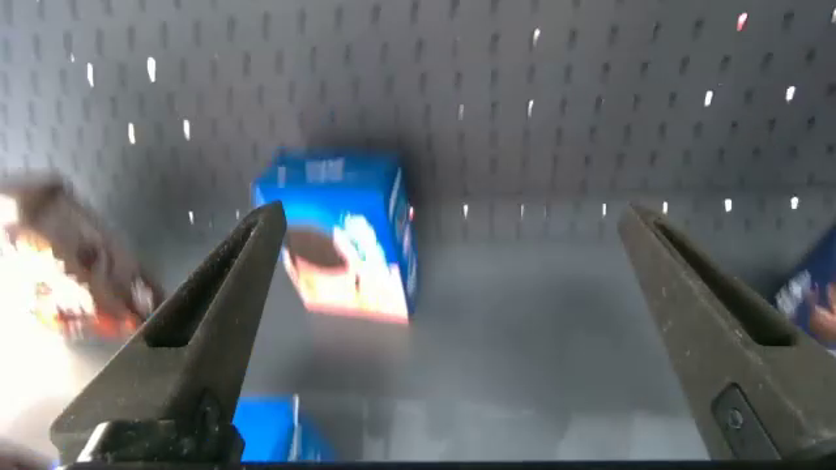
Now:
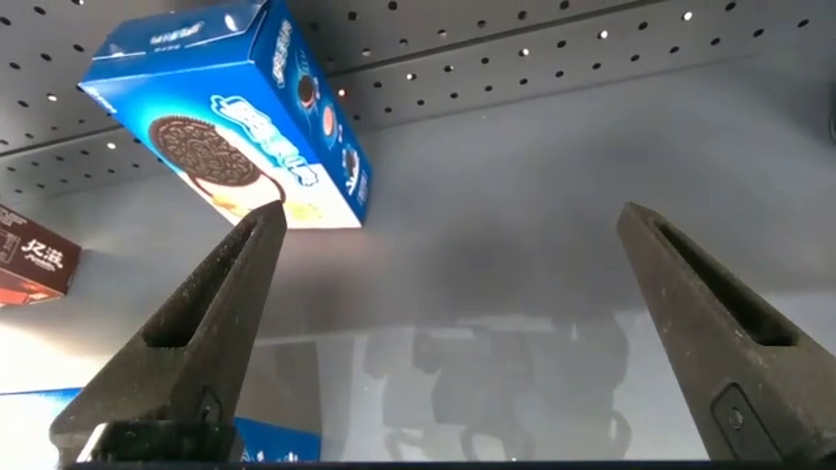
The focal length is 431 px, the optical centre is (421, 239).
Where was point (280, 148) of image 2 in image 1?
[371, 249]
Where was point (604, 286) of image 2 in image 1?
[597, 397]
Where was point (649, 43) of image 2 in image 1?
hidden
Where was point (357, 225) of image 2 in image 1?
[405, 316]
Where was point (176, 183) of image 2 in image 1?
hidden
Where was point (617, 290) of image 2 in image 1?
[607, 402]
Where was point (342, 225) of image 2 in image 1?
[393, 312]
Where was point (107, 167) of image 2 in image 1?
[202, 228]
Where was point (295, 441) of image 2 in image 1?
out of view
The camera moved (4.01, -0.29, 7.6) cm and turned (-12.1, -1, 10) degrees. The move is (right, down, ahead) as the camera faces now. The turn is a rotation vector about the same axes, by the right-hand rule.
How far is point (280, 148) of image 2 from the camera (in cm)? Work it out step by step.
Same point in image 1: (371, 249)
Lens distortion: small
With the camera's turn undone = (371, 249) rotated by (12.1, 1, -10) degrees = (372, 166)
Parallax in x = 372 - 280 = 92 px
Pixels from centre = 372 - 421 = -49 px
Depth = (focal length * move right - pixels from centre * move ahead) / parallax = (431 * 4.01 - (-49) * 7.6) / 92 = (1728.31 - (-372.4)) / 92 = 2100.71 / 92 = 22.8 cm
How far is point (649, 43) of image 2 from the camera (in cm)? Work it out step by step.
Same point in image 1: hidden, so can't triangulate
Depth by eye: about 28.2 cm
